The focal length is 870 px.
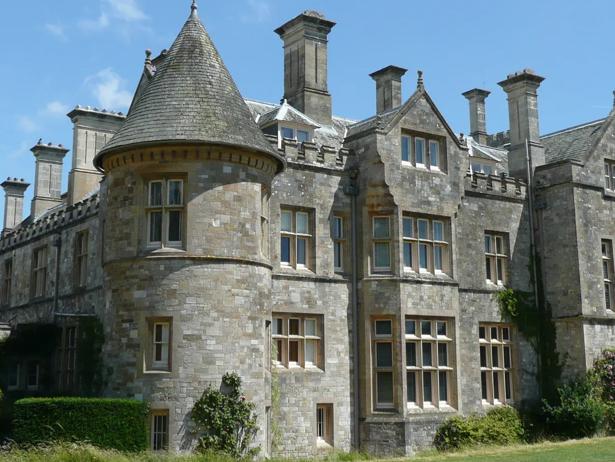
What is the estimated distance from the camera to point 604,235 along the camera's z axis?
28.2 m

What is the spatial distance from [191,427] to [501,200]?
13.2 m

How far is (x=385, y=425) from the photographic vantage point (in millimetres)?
23317

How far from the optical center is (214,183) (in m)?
20.4

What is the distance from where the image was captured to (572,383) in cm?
2683

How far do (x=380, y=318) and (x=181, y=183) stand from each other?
7.06 metres

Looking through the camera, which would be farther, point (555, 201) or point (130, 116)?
point (555, 201)

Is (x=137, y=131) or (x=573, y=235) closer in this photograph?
(x=137, y=131)

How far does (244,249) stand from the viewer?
20.6 meters

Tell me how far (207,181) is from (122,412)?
5.51m

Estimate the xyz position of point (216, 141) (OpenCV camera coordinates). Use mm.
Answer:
(-2115, -2069, 20036)

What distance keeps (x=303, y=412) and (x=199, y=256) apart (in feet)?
17.7

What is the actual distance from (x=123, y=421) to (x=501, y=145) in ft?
71.0

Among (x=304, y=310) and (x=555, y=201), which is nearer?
(x=304, y=310)

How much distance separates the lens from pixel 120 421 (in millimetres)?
18747

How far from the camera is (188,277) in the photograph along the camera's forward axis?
65.3 feet

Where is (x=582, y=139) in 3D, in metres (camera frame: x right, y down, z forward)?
(9.29, -3.11, 29.37)

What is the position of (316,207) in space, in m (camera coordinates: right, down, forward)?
(0.24, -0.66, 23.64)

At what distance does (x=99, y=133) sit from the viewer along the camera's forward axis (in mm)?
29755

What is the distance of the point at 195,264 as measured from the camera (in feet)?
65.5

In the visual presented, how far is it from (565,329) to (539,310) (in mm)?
1000
